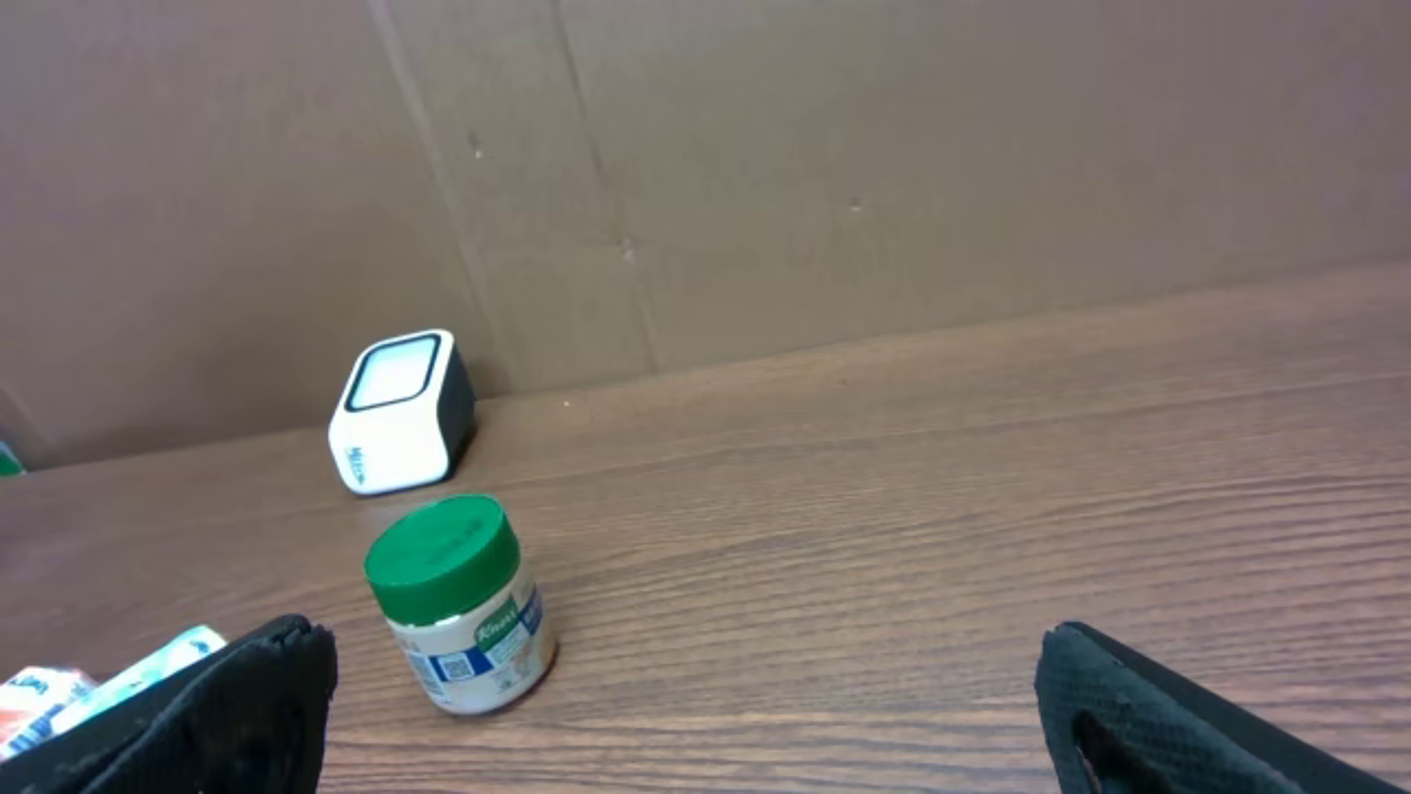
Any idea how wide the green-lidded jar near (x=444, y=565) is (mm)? It's about 62 mm across.
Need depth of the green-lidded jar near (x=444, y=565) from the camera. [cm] It's about 31 cm away.
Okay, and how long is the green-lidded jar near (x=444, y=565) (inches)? About 4 in.
